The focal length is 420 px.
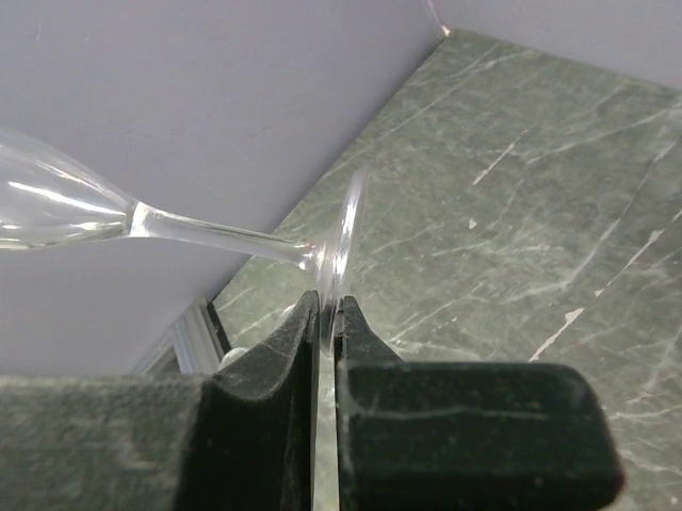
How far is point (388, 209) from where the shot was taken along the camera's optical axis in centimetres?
67.5

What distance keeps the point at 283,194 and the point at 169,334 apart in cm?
38.0

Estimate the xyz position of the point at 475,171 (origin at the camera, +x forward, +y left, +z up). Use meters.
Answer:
(0.608, -0.184, 0.117)

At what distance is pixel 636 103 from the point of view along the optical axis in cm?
51.1

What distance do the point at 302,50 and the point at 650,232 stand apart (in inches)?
22.38

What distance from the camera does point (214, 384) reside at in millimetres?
34

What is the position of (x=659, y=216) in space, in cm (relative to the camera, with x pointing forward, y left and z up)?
(44.7, -33.5, 3.9)

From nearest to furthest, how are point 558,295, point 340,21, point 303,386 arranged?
1. point 303,386
2. point 558,295
3. point 340,21

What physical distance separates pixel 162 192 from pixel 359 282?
0.372 m

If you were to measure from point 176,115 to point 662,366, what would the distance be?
0.707 meters

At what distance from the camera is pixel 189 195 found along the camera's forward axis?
0.738 meters

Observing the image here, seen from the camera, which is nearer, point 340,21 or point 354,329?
point 354,329

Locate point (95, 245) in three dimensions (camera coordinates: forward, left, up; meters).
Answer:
(0.706, 0.431, 0.012)

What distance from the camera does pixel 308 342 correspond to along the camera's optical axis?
0.097 metres

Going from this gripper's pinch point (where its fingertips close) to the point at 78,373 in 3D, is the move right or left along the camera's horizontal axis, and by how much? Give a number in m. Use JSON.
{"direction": "left", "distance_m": 0.019}

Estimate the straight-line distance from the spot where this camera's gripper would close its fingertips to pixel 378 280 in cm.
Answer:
48.1

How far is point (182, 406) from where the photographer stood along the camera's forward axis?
0.032 m

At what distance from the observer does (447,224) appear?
1.967 ft

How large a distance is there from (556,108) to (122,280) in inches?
30.40

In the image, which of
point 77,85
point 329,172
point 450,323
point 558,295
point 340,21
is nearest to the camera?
point 558,295

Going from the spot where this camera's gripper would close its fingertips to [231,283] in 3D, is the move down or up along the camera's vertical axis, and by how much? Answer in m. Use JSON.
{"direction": "down", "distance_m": 0.045}

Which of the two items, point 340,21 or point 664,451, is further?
point 340,21

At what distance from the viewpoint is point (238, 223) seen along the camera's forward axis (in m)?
0.816

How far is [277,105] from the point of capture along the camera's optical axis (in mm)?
727

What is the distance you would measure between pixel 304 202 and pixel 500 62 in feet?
1.357

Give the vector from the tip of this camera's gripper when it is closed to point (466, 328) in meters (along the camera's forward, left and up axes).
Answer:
(0.371, -0.149, -0.078)

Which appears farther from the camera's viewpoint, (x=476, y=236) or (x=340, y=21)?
(x=340, y=21)
